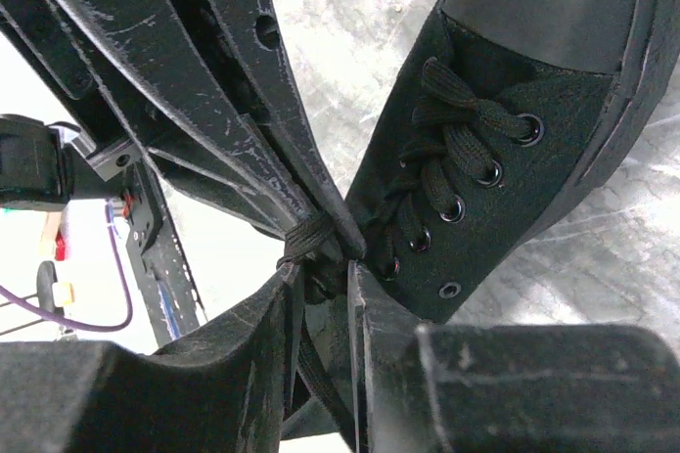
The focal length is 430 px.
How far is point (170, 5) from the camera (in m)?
0.101
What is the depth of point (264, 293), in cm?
11.3
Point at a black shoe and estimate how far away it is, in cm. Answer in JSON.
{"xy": [528, 90], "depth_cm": 12.3}
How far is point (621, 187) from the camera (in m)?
0.147
